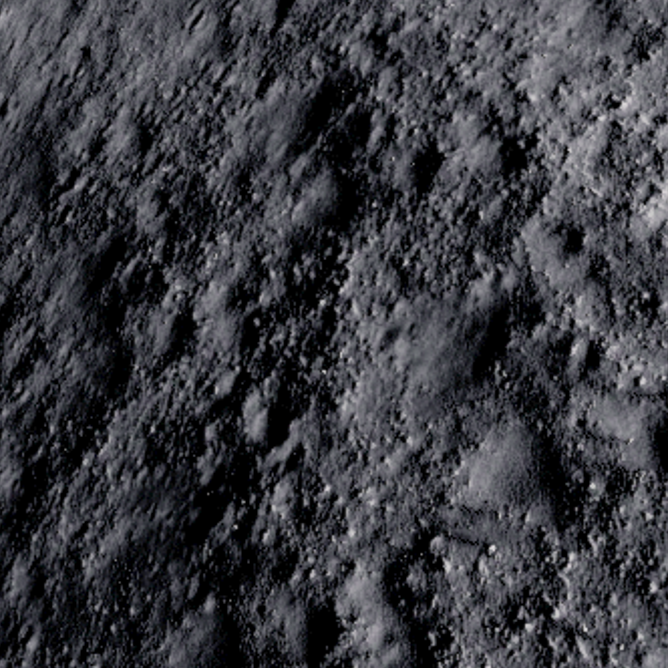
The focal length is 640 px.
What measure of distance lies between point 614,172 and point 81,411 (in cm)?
781

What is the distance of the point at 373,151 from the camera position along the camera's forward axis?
359 inches

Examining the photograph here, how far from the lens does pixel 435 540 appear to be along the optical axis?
764 cm

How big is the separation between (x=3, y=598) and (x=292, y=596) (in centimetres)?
443

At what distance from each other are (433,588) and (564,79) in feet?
21.0

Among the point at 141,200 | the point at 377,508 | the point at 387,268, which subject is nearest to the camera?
the point at 377,508

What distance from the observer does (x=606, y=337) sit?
773 centimetres

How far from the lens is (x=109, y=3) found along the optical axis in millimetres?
11529

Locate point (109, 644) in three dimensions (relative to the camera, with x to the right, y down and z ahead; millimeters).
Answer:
(-2897, 3913, 8374)

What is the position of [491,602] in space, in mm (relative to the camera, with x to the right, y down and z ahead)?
(1505, 2660, 7358)

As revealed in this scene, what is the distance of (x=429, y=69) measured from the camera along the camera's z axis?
30.2 feet

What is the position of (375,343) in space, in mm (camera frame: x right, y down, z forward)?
(459, 75, 8395)

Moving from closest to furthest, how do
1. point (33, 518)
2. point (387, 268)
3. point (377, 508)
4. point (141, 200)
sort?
point (377, 508)
point (387, 268)
point (33, 518)
point (141, 200)

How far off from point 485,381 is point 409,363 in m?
0.88

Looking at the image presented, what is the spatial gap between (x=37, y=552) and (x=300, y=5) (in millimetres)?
9414

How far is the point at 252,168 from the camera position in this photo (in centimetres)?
960

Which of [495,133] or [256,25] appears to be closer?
[495,133]

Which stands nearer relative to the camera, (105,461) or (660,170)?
(660,170)

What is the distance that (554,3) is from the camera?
9040mm

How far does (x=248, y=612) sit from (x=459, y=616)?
236 centimetres

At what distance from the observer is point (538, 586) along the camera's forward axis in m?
7.30

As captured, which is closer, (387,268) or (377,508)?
(377,508)

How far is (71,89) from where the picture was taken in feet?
36.7
